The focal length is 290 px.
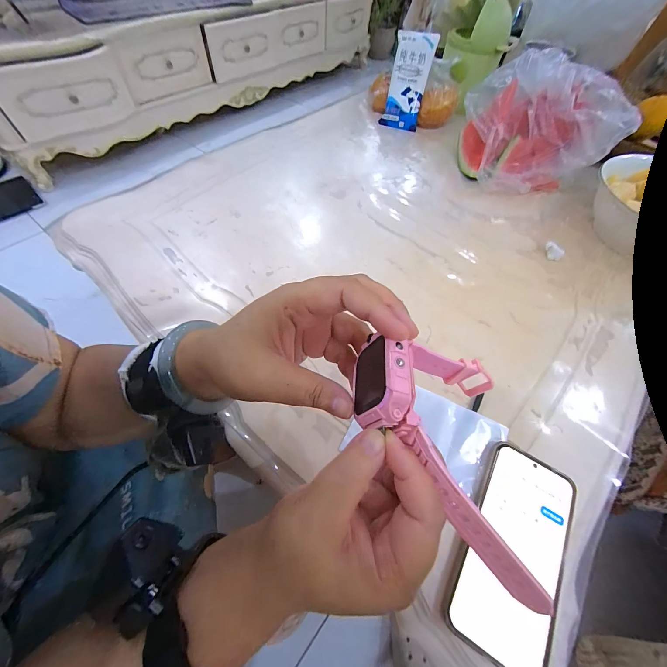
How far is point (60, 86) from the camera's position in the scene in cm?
109.4

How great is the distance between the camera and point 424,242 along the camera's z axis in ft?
1.526

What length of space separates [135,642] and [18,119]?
172.8cm

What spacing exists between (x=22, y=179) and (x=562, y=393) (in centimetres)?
214.4

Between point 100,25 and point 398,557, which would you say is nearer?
point 398,557

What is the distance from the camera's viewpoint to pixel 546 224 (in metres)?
0.500

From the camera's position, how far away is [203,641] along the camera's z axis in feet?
0.514

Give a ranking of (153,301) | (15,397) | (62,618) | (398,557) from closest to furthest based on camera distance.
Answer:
(398,557) < (15,397) < (62,618) < (153,301)

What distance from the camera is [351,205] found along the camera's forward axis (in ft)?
1.701

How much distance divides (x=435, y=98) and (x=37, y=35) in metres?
1.568

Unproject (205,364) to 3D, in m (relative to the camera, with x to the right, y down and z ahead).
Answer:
(-0.083, 0.020, 0.185)

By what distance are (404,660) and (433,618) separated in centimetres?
48.5

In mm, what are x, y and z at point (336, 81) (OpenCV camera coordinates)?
(21, -1873, 2132)

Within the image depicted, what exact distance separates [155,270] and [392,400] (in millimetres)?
408

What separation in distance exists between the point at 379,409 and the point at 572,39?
37.38 inches

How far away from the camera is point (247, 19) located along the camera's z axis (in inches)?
57.18

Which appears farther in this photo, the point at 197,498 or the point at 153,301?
the point at 153,301

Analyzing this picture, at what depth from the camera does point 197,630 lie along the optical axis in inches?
6.19

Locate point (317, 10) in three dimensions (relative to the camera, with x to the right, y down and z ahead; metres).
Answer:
(-0.098, -1.926, 1.713)

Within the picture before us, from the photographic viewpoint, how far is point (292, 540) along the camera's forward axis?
0.468ft

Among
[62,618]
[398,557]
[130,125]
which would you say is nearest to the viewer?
[398,557]

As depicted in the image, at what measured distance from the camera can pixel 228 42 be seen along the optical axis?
1.422m

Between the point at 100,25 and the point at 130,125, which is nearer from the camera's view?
the point at 100,25
